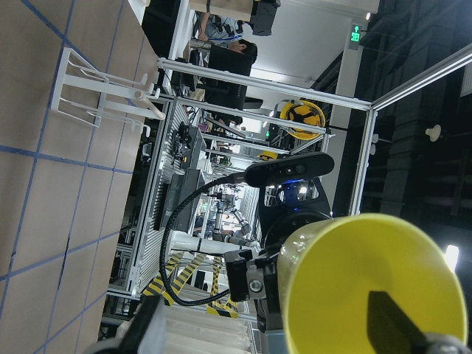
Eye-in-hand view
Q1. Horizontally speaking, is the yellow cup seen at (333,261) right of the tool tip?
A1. Yep.

